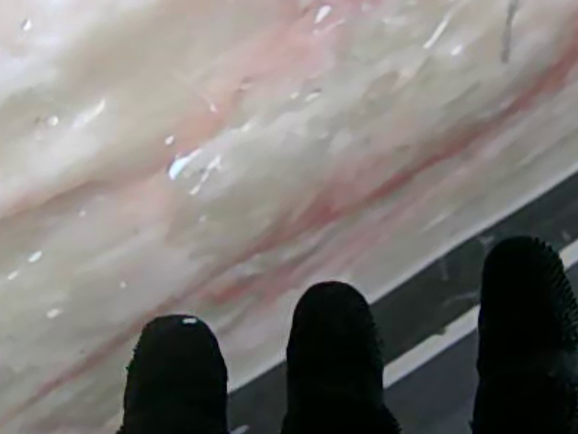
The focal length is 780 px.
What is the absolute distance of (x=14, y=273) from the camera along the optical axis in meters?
0.28

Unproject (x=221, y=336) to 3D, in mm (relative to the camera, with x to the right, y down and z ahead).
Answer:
(-41, 75, 508)

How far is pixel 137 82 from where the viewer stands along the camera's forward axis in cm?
22.8

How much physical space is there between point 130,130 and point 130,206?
0.05 metres

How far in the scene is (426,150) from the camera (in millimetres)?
432

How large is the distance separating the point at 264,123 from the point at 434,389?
0.31m

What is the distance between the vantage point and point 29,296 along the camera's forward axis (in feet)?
1.00

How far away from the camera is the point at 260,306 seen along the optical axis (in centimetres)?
49.8

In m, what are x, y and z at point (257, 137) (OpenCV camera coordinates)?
(-0.011, -0.031, 0.301)

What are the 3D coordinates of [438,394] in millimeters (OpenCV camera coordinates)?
(103, 120, 532)

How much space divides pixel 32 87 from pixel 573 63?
0.34 m

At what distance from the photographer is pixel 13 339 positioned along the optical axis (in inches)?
13.05

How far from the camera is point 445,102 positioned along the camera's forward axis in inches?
15.12

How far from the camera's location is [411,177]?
0.46 meters

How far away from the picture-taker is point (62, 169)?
0.24m

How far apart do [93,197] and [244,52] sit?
7.3cm

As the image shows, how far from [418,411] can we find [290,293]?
0.12 metres
